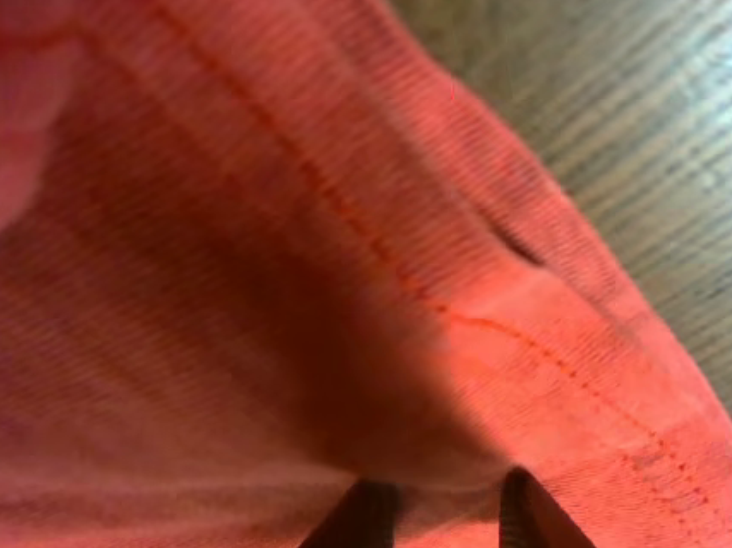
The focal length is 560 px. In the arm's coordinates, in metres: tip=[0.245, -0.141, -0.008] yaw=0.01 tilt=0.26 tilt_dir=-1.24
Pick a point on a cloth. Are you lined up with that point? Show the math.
Cloth: pixel (270, 290)
Going straight down, the gripper lands at: (444, 495)
Error right in the image: about -0.022 m
Error up in the image: about 0.044 m
Image right, in the arm's axes = (cos(yaw), sin(yaw)) = (cos(0.01), sin(0.01)) = (1.000, 0.010)
Image up, in the arm's axes = (-sin(yaw), cos(yaw)) = (-0.010, 1.000)
Move = error right * image right + error up * image up = -0.022 * (1.000, 0.010) + 0.044 * (-0.010, 1.000) = (-0.022, 0.044) m
Goal = tip + move = (0.245, -0.141) + (-0.022, 0.044) = (0.223, -0.097) m
Length of the move = sqrt((-0.022)^2 + 0.044^2) = 0.049 m
Lined up (within 0.02 m)? 0.049 >= 0.02, so no
